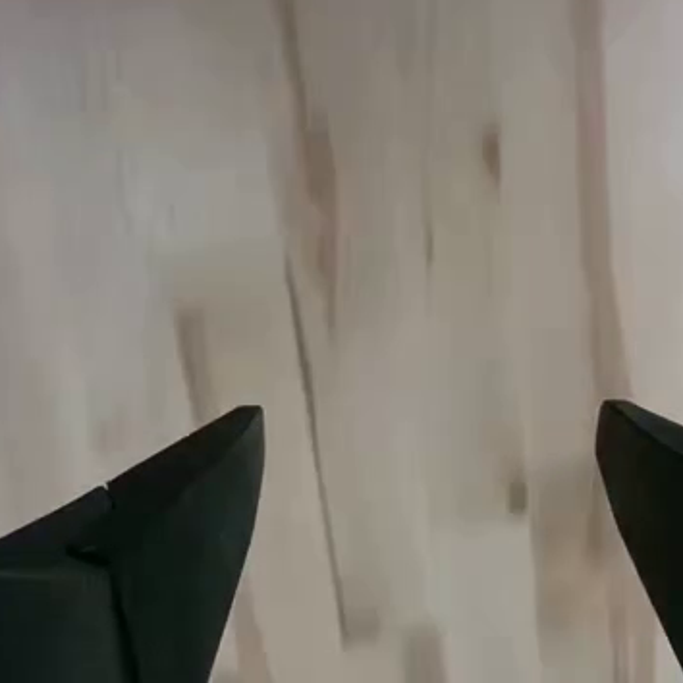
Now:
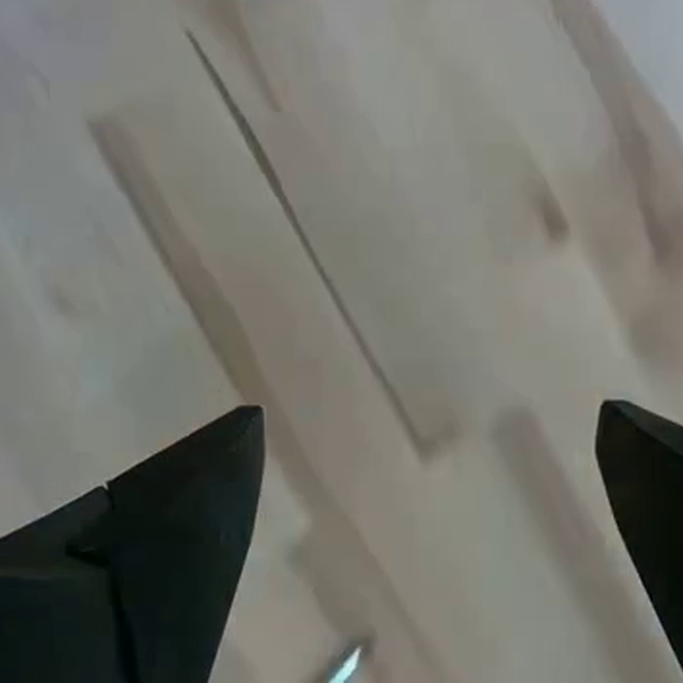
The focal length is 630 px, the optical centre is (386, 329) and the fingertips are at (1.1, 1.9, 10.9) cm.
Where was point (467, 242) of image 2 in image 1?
[444, 493]
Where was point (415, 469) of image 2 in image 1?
[335, 648]
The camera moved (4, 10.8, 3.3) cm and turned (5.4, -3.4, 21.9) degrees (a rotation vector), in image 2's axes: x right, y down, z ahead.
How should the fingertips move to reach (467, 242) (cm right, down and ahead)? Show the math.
Same point in image 1: (444, 493)
Lens distortion: small
With the camera's turn undone = (444, 493) rotated by (-5.4, 3.4, -21.9) degrees = (554, 516)
Disparity in y = 516 - 242 = 274 px
Pixels from centre = 516 - 329 = 187 px
Depth = (focal length * move down - pixels from centre * move ahead) / disparity = (630 * 10.8 - 187 * 3.3) / 274 = (6804 - 617.1) / 274 = 6186.9 / 274 = 22.6 cm
Right of the camera = (x - centre x) * depth / focal length = (467 - 386) * 22.6 / 630 = 2.9 cm
Down from the camera = (y - centre y) * depth / focal length = (242 - 329) * 22.6 / 630 = -3.1 cm
From the fingertips = (right, down, depth) - fingertips = (2.9, -3.1, 22.6) - (1.1, 1.9, 10.9) = (1.8, -5.0, 11.7) cm
Would the fingertips close on that exact spot? no
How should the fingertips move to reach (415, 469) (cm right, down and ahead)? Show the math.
Same point in image 1: (335, 648)
Lens distortion: small
With the camera's turn undone = (335, 648) rotated by (-5.4, 3.4, -21.9) degrees = (511, 715)
Disparity in y = 715 - 469 = 246 px
Pixels from centre = 715 - 329 = 386 px
Depth = (focal length * move down - pixels from centre * move ahead) / disparity = (630 * 10.8 - 386 * 3.3) / 246 = (6804 - 1273.8) / 246 = 5530.2 / 246 = 22.5 cm
Right of the camera = (x - centre x) * depth / focal length = (415 - 386) * 22.5 / 630 = 1.0 cm
Down from the camera = (y - centre y) * depth / focal length = (469 - 329) * 22.5 / 630 = 5.0 cm
From the fingertips = (right, down, depth) - fingertips = (1.0, 5.0, 22.5) - (1.1, 1.9, 10.9) = (-0.1, 3.1, 11.6) cm
Would the fingertips close on that exact spot? no
